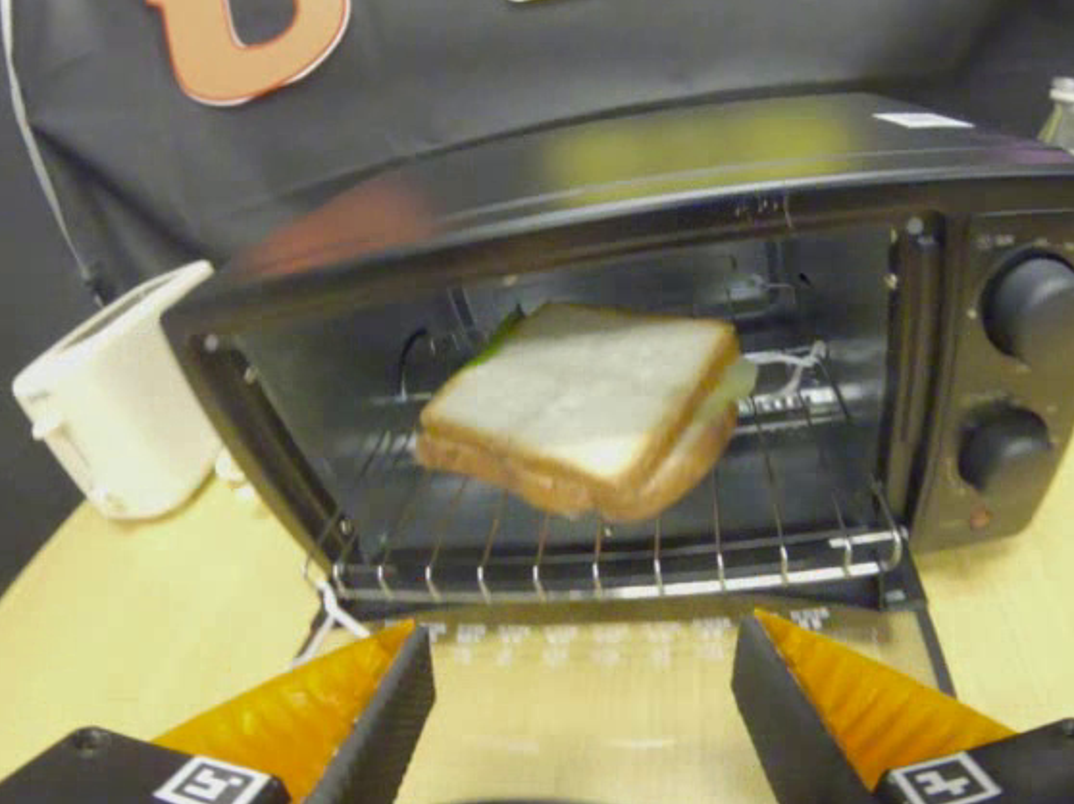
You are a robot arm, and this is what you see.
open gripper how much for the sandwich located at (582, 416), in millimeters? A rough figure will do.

roughly 113 millimeters

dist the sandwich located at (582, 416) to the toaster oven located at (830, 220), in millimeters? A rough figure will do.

roughly 111 millimeters

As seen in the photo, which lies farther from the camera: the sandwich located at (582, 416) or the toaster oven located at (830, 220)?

the sandwich

